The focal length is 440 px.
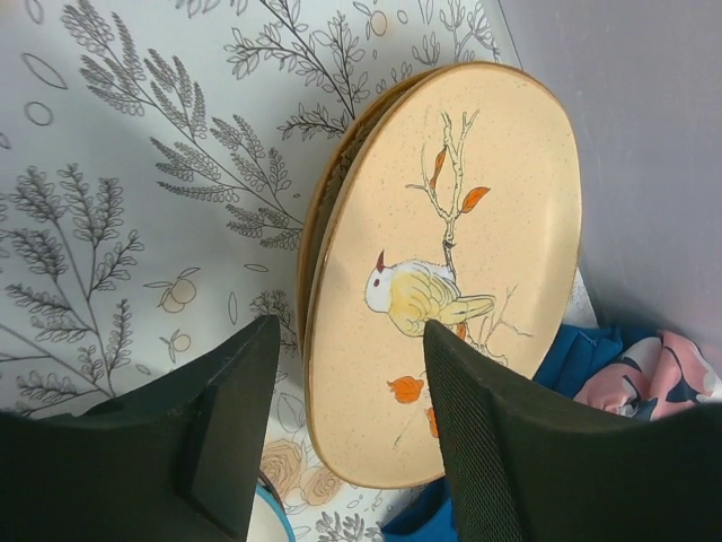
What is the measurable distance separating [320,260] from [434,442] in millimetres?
141

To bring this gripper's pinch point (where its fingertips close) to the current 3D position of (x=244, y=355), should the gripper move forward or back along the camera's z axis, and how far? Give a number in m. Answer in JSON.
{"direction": "back", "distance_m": 0.040}

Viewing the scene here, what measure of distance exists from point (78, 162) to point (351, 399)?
13.1cm

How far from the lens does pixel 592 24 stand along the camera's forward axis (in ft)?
0.73

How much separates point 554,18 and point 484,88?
0.10 meters

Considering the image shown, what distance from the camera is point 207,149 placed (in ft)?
0.50

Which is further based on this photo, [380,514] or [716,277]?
[716,277]

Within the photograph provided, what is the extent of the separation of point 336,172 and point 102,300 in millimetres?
89

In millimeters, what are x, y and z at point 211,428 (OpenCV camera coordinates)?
(-27, 29, 85)

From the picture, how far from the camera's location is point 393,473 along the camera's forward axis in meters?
0.21

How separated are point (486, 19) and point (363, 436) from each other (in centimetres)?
20.8

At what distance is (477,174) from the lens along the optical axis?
0.21 m

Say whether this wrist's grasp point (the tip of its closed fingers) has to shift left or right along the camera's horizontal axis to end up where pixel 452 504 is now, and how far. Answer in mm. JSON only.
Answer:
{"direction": "right", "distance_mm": 25}

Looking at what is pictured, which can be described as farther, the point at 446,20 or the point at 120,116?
the point at 446,20

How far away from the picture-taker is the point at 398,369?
0.21m

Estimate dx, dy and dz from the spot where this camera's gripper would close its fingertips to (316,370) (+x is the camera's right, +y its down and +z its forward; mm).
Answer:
(-12, 17, 13)

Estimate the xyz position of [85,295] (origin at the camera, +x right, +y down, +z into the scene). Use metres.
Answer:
(-0.086, 0.006, 0.141)

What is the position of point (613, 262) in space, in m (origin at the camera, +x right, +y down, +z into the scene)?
(0.227, -0.011, 0.382)

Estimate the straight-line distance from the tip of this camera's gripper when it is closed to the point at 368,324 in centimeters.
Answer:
4.0

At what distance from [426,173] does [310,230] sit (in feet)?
0.20

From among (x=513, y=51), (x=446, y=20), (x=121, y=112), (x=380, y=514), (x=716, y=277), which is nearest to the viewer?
(x=121, y=112)

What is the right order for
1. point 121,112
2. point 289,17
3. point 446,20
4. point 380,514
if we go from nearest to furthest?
point 121,112 < point 289,17 < point 446,20 < point 380,514

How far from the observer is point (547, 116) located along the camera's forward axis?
209mm

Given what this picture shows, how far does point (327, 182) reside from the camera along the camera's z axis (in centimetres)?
15.2

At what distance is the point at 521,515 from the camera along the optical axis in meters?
0.06

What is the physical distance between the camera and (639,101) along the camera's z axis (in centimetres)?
24.4

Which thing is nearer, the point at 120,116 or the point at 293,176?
the point at 120,116
